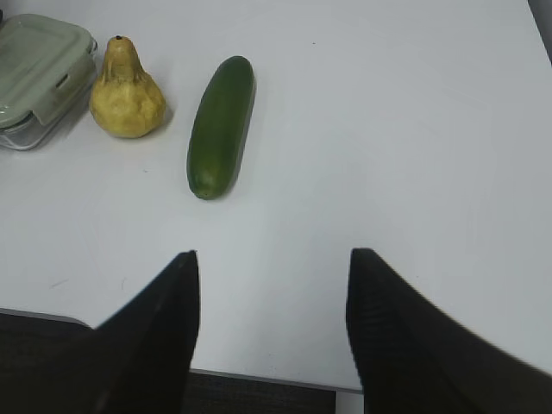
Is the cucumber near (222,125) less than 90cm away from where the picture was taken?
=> yes
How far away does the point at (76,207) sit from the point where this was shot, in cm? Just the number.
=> 38.0
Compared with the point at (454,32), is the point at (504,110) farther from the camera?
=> no
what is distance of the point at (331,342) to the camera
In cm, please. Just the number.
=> 31.9
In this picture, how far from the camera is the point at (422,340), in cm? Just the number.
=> 7.5
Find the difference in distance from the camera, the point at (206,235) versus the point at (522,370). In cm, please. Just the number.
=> 30.2
